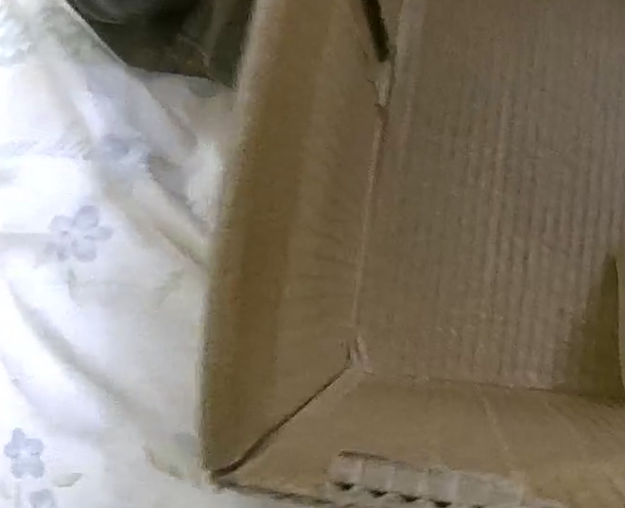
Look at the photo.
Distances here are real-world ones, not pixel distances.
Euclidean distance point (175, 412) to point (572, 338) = 11 centimetres
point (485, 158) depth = 16 centimetres
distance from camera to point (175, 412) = 16 centimetres
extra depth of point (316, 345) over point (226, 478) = 5 centimetres
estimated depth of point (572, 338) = 15 centimetres
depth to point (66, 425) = 16 centimetres
